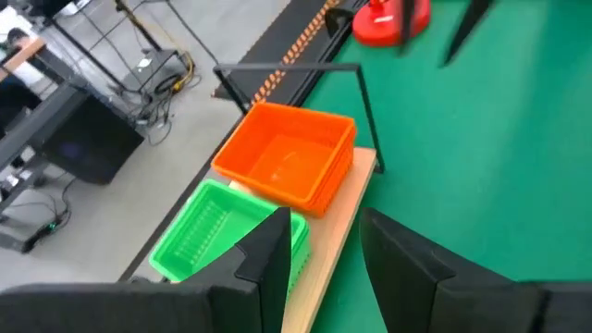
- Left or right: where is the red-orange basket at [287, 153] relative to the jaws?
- Left.
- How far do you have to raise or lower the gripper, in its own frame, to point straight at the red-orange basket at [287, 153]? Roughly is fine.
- Down by 68 mm.
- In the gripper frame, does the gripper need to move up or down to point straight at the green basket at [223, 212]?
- Down.
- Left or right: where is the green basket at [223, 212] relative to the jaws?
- Left.
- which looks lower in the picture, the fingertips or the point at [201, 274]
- The point at [201, 274].
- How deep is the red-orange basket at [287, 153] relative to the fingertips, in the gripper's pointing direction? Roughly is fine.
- About 310 mm.
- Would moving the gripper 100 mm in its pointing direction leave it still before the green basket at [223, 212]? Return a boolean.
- True
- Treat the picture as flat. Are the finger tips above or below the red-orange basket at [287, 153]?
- Below.
